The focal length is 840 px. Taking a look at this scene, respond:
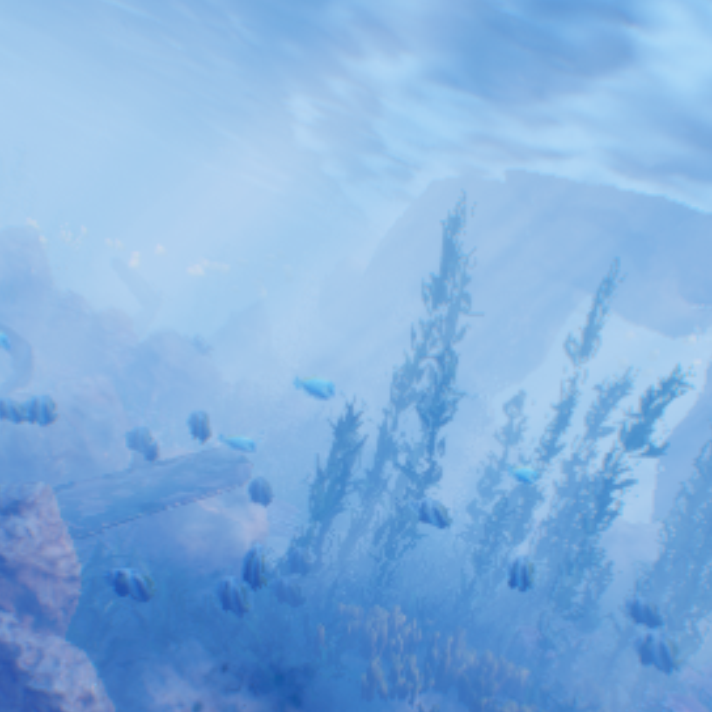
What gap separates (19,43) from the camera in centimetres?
4750

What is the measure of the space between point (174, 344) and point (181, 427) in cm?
264

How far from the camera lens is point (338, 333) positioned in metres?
43.3

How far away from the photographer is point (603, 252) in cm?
3217

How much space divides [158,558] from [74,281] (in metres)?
60.4

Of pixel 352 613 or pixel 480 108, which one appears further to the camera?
pixel 480 108

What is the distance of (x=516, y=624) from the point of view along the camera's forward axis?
56.6ft

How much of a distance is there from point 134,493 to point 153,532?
6.34ft

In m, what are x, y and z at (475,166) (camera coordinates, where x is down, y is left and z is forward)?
(-6.87, -4.65, 33.87)

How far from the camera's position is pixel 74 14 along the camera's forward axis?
35.9 meters

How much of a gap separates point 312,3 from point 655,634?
18352 millimetres

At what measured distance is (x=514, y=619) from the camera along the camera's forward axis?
680 inches

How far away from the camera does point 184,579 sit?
13.9 m

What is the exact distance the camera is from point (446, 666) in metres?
12.6

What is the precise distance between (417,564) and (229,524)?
6213 mm

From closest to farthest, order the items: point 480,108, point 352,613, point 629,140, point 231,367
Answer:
point 352,613, point 629,140, point 480,108, point 231,367

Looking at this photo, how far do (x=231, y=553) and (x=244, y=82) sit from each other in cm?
2431

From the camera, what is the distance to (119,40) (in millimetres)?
37296

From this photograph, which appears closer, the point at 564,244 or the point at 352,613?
the point at 352,613

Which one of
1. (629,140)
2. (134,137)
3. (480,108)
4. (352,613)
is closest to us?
(352,613)

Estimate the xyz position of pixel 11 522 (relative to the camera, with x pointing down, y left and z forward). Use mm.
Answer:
(2118, 4230, 10328)

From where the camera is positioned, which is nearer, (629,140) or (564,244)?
(629,140)

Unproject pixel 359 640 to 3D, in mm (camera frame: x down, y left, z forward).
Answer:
(4862, -71, 13582)
